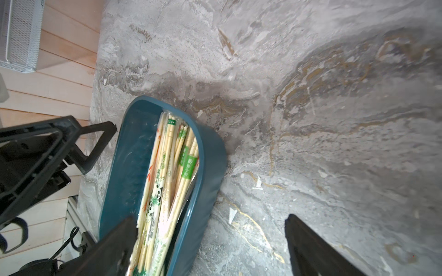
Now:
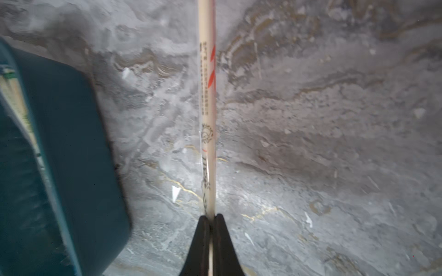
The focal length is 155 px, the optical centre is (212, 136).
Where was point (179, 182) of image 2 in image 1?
[236, 205]
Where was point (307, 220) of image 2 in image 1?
[385, 268]
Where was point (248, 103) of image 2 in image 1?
[302, 136]
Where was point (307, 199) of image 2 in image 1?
[381, 240]
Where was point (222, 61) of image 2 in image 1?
[278, 102]
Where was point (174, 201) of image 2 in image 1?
[230, 222]
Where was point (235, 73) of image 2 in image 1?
[290, 111]
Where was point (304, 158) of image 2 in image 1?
[370, 191]
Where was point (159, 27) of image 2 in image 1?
[227, 81]
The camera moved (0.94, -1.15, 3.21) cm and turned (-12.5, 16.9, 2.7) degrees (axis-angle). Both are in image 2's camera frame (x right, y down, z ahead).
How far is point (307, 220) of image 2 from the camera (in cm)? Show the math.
Match in image 1: (385, 268)
Lens distortion: small, but non-square pixels can throw off triangulation
Depth ~ 12.9 cm
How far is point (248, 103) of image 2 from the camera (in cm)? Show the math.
Match in image 1: (302, 136)
Lens distortion: small
With the camera's turn undone = (302, 136) rotated by (12.5, -16.9, -2.7) degrees = (249, 100)
Parallax in y = 100 - 103 = -3 px, too small to triangulate
Depth ~ 13.2 cm
